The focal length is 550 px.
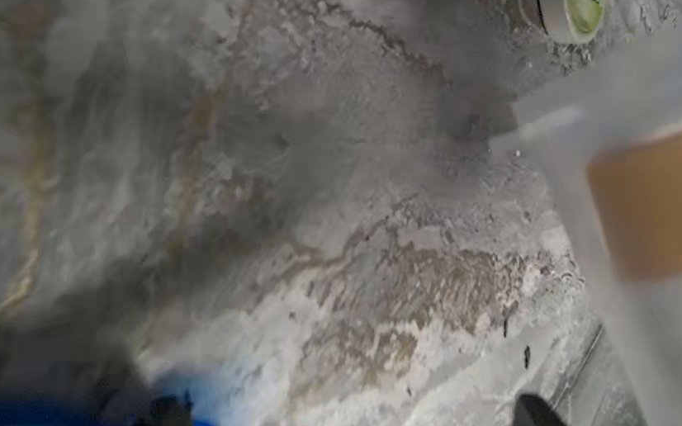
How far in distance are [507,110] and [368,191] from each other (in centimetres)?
7.2

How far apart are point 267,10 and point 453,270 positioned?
0.335 feet

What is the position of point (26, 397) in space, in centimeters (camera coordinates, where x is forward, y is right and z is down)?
(9.1, -4.8, 2.6)

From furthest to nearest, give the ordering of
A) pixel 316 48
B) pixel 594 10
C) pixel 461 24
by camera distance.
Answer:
pixel 594 10 → pixel 461 24 → pixel 316 48

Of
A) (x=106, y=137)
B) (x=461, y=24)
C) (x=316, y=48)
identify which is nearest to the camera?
(x=106, y=137)

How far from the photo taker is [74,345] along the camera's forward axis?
0.311 feet

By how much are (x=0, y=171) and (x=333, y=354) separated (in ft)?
0.283

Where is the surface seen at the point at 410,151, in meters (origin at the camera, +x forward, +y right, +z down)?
(0.151, 0.019, -0.017)

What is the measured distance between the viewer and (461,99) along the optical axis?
16.4 centimetres

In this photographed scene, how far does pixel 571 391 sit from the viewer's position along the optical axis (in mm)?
276

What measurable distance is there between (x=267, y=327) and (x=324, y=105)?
4.7 cm

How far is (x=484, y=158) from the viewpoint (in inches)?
7.09

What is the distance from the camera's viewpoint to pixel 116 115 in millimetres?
91

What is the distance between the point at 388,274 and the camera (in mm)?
153

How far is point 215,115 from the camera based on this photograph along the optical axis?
104 mm

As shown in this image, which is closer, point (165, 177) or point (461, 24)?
point (165, 177)

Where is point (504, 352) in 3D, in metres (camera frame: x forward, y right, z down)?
(0.215, 0.061, 0.046)

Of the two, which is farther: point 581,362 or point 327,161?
point 581,362

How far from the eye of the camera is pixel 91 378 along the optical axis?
3.86 inches

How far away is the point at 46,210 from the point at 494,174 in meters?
0.140

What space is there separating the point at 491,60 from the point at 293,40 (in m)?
0.084

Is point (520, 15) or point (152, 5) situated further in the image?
point (520, 15)

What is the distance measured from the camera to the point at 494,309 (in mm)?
203
